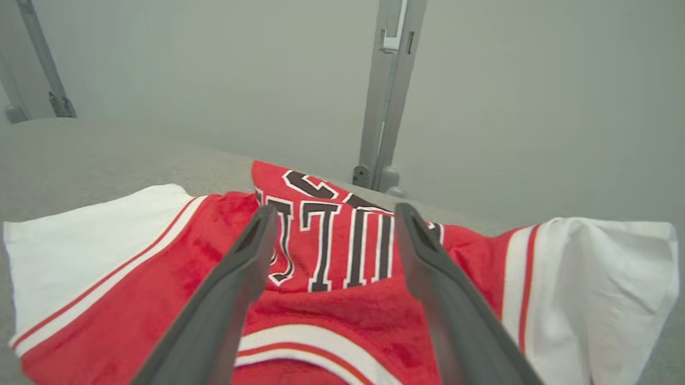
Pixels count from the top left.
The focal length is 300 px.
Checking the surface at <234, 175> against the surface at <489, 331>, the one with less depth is the surface at <489, 331>.
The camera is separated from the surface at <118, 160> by 30 cm.
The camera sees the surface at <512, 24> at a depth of 39 cm.
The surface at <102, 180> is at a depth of 27 cm.
